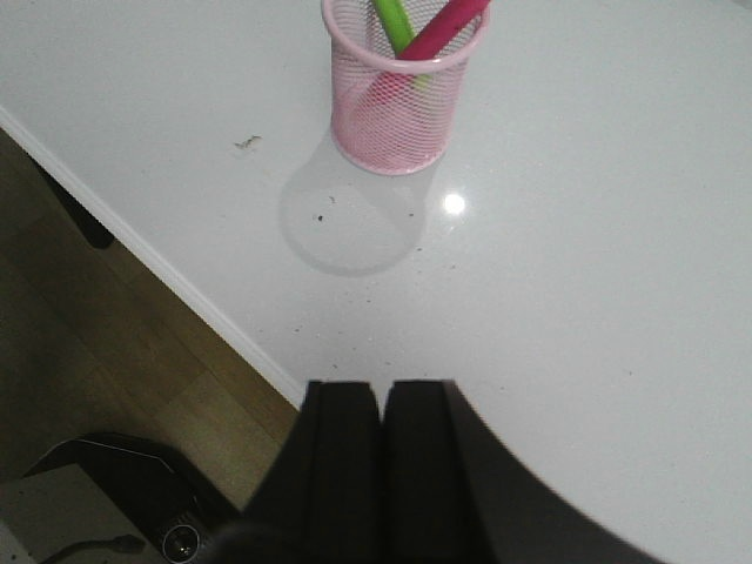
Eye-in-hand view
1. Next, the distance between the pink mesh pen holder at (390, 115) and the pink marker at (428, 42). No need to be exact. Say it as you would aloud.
four centimetres
